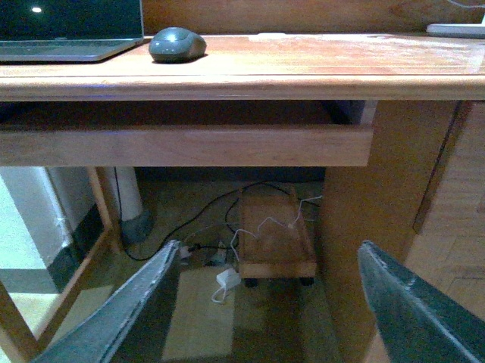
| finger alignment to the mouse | left 9.0 cm and up 3.3 cm |
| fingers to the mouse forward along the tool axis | 34.0 cm |
